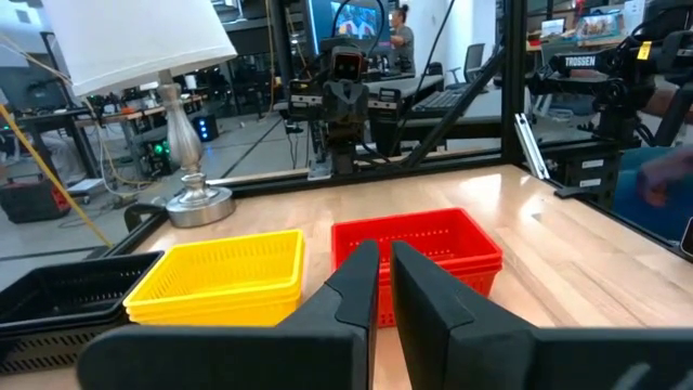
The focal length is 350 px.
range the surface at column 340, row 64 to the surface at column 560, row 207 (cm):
41.1
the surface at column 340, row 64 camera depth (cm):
57.8
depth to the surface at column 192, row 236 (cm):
59.8
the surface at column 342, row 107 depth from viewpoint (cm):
51.9
